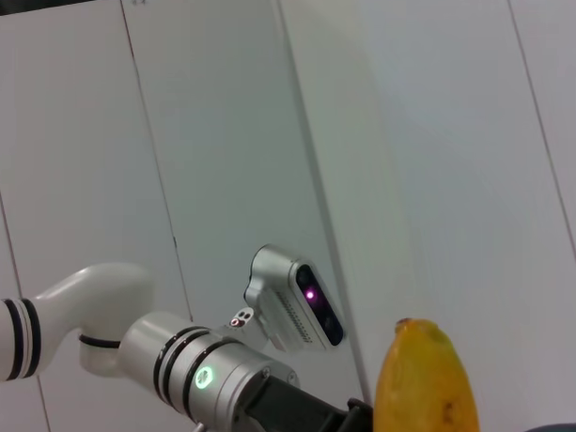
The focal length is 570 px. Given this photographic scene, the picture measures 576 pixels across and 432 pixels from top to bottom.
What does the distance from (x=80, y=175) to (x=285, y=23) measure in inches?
23.20

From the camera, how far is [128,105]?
134.2 cm

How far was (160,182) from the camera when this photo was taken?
1350mm

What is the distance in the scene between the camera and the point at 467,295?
2.446ft

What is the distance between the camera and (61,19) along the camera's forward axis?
52.34 inches

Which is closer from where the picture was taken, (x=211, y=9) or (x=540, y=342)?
(x=540, y=342)

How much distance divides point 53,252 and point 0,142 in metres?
0.279

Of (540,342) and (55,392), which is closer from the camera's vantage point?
(540,342)

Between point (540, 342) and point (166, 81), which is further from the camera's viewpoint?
point (166, 81)

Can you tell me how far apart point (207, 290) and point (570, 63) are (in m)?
1.037

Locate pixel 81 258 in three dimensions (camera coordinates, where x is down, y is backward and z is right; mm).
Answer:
(100, -1346, -484)

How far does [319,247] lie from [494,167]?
0.783 metres

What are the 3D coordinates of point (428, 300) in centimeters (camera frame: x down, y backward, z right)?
(13.0, -87.1, 21.4)

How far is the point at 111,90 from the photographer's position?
1.340 metres

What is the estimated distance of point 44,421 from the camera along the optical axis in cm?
134.7

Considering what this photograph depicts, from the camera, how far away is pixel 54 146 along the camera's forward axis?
52.66 inches

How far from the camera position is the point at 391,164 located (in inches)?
34.69
